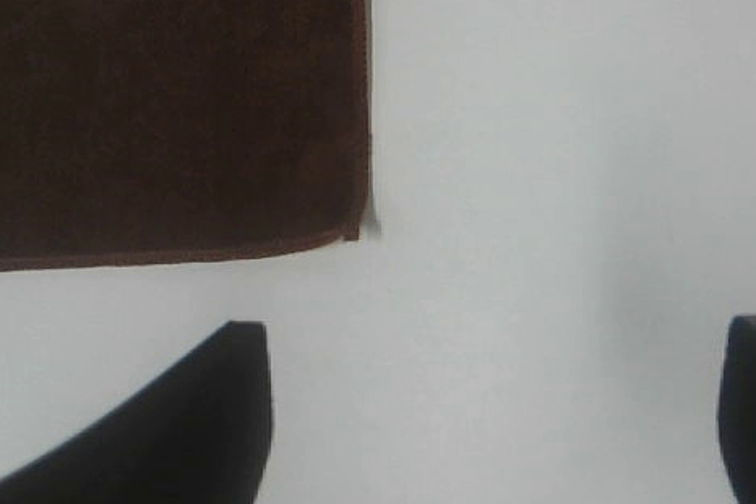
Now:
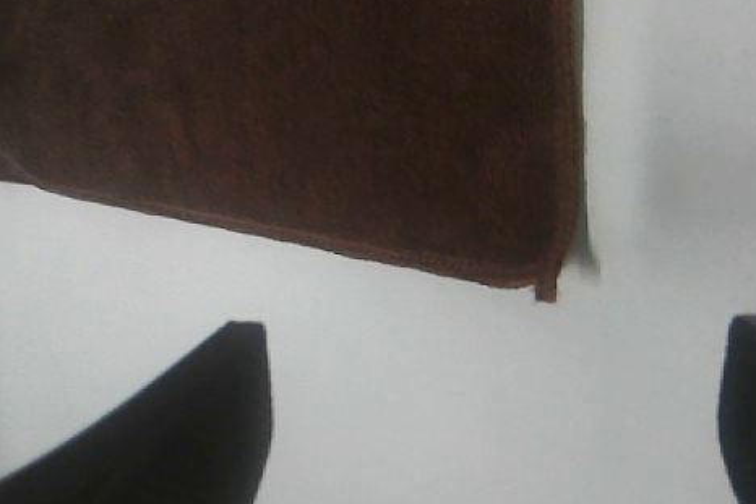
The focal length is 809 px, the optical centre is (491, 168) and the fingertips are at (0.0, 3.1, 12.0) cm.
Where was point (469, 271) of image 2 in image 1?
[282, 248]
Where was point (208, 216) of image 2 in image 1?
[10, 261]
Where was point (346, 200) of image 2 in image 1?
[167, 218]
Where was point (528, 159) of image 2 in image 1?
[334, 159]
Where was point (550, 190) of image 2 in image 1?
[350, 178]
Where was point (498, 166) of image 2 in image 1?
[310, 167]
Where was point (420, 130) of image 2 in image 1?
[244, 152]
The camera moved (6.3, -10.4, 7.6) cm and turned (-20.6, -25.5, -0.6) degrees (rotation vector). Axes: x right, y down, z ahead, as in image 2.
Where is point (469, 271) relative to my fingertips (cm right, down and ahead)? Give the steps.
Match in image 1: (282, 248)
Lens distortion: small
Without the rotation = (282, 248) rotated by (20.6, 25.5, 0.6) degrees = (653, -53)
Disparity in y = -53 - 271 = -324 px
Pixels from centre = -53 - 168 = -221 px
Depth = (focal length · move down - pixels from centre · move ahead) / disparity = (809 · (-10.4) - (-221) · 7.6) / (-324) = (-8413.6 - (-1679.6)) / (-324) = -6734 / (-324) = 20.8 cm
Right of the camera = (x - centre x) · depth / focal length = (469 - 491) · 20.8 / 809 = -0.6 cm
Down from the camera = (y - centre y) · depth / focal length = (271 - 168) · 20.8 / 809 = 2.6 cm
Offset = (right, down, depth) - fingertips = (-0.6, 2.6, 20.8) - (0.0, 3.1, 12.0) = (-0.6, -0.5, 8.8) cm
Would the fingertips close on that exact spot? no
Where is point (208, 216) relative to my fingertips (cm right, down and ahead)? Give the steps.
Match in image 1: (10, 261)
Lens distortion: small
Without the rotation = (10, 261) rotated by (20.6, 25.5, 0.6) degrees = (415, -34)
Disparity in y = -34 - 216 = -250 px
Pixels from centre = -34 - 168 = -202 px
Depth = (focal length · move down - pixels from centre · move ahead) / disparity = (809 · (-10.4) - (-202) · 7.6) / (-250) = (-8413.6 - (-1535.2)) / (-250) = -6878.4 / (-250) = 27.5 cm
Right of the camera = (x - centre x) · depth / focal length = (208 - 491) · 27.5 / 809 = -9.6 cm
Down from the camera = (y - centre y) · depth / focal length = (216 - 168) · 27.5 / 809 = 1.6 cm
Offset = (right, down, depth) - fingertips = (-9.6, 1.6, 27.5) - (0.0, 3.1, 12.0) = (-9.6, -1.5, 15.5) cm
Would the fingertips close on that exact spot? no
